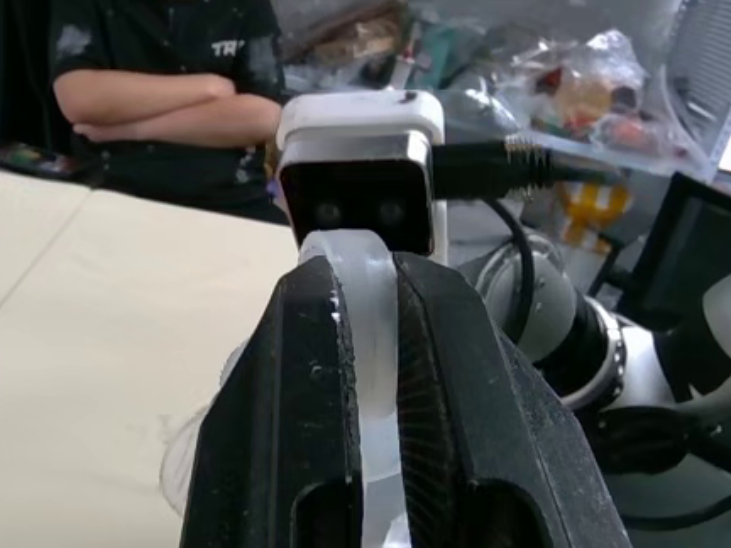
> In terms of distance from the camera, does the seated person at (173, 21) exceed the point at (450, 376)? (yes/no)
Yes
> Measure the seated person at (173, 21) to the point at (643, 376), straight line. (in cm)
93.3
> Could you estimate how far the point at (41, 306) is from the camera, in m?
0.469
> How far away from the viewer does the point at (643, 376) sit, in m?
0.355
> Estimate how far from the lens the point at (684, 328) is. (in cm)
35.7
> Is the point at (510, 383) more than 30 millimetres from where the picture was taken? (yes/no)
Yes
